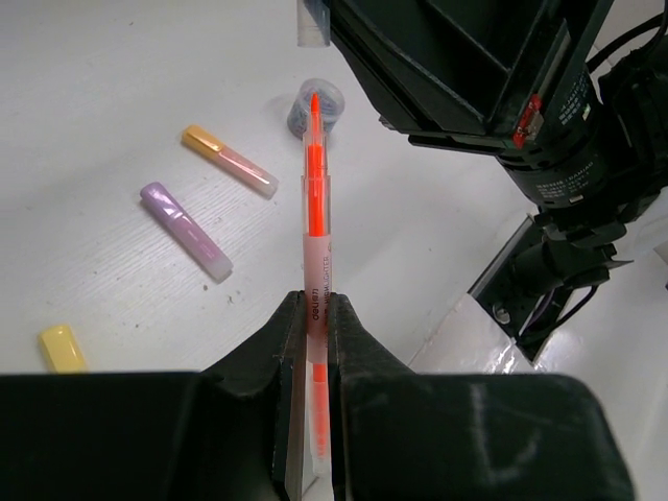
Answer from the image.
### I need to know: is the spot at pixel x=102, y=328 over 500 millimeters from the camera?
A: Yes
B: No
B: No

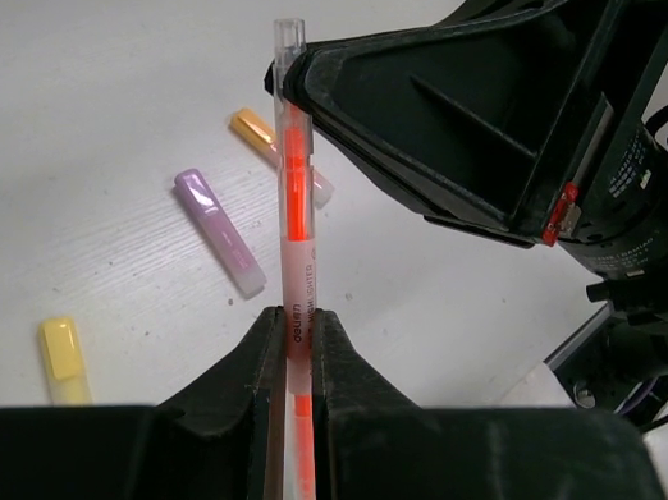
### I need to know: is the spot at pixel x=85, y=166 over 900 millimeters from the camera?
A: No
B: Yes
A: No

